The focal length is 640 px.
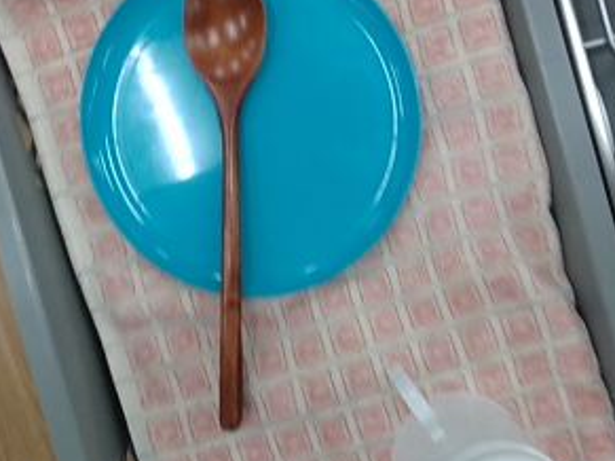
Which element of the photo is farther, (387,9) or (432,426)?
(387,9)

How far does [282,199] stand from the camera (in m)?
0.342

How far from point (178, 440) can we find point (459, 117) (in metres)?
0.228

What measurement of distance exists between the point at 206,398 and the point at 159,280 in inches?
2.73

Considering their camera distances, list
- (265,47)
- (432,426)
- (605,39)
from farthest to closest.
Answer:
1. (605,39)
2. (265,47)
3. (432,426)

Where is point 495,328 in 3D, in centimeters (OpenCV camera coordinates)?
(9.9, 5.2, 34.0)

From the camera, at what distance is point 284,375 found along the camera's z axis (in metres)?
0.346

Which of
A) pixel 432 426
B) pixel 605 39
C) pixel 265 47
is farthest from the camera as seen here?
pixel 605 39

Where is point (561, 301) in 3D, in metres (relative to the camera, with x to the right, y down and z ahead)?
(0.130, 0.036, 0.334)

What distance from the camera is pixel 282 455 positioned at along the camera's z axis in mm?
346

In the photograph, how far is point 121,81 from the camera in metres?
0.341

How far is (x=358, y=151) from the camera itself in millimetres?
339

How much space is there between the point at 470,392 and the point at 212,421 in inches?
5.48

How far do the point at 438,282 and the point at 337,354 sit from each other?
6.7 centimetres

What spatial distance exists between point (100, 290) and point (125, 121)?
0.301ft

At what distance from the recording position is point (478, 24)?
32.9cm

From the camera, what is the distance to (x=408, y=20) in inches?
13.35

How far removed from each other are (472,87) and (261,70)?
11.0 cm

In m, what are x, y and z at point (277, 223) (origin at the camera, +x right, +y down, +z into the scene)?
(-0.016, -0.004, 0.343)

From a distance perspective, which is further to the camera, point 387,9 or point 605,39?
point 605,39

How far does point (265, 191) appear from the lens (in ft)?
1.123

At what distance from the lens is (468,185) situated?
34.3 cm

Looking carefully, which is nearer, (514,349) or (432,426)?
(432,426)
